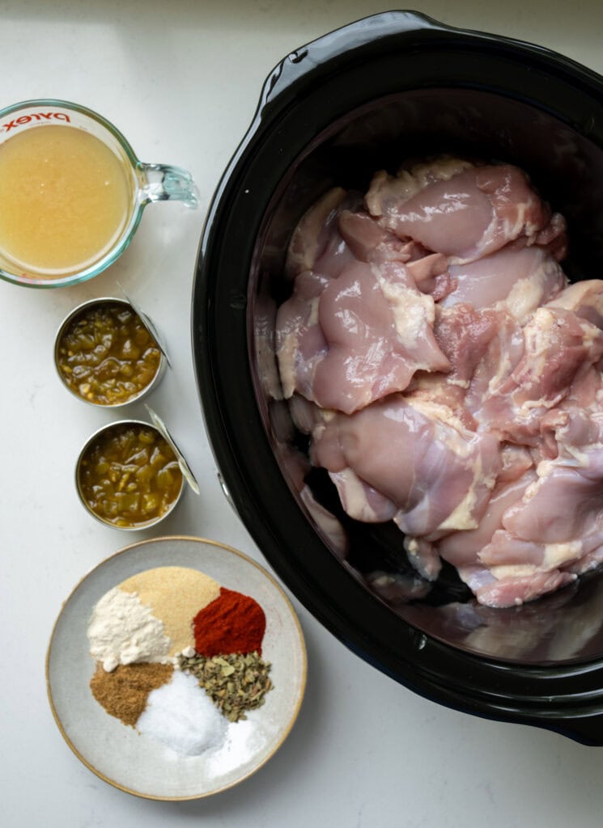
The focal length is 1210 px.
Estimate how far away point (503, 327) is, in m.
0.680
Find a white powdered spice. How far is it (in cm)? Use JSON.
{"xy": [126, 631], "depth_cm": 75.5}
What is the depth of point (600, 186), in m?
0.667
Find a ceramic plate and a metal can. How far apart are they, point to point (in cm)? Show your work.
Ceramic plate: pixel (143, 751), depth ≈ 76.8 cm
Metal can: pixel (108, 352), depth ≈ 74.9 cm
Offset across the image ≈ 25.3 cm
Depth offset = 76.8 - 74.9 = 1.9 cm
Distance = sqrt(offset across the image^2 + depth offset^2) = sqrt(25.3^2 + 1.9^2) = 25.4 cm
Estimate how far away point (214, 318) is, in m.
0.617
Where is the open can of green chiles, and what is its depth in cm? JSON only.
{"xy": [132, 475], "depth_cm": 75.4}
